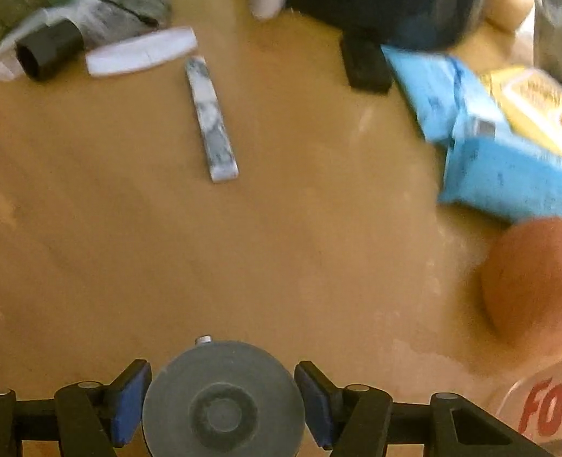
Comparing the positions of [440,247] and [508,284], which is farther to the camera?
[440,247]

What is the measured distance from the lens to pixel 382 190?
0.253 metres

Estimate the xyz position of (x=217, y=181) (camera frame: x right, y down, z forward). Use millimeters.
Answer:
(-38, -28, 240)

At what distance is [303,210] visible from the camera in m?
0.237

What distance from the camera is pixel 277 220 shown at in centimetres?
23.1

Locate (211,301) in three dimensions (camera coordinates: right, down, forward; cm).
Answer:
(-3.5, 3.7, 20.1)

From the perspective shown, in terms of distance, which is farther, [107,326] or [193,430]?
[107,326]

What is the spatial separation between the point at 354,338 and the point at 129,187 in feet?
0.507

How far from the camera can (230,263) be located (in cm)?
21.3

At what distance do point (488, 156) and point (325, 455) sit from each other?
0.204 m

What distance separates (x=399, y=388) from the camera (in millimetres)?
189

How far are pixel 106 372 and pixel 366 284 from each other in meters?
0.143

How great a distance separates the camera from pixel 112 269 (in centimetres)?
20.3

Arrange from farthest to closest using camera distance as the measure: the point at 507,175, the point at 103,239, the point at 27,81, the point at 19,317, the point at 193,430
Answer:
1. the point at 27,81
2. the point at 507,175
3. the point at 103,239
4. the point at 19,317
5. the point at 193,430

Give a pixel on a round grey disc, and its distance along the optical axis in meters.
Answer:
(224, 416), 0.112 meters

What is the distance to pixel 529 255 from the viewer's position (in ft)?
0.599

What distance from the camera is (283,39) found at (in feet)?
1.083

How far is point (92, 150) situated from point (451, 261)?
237 millimetres
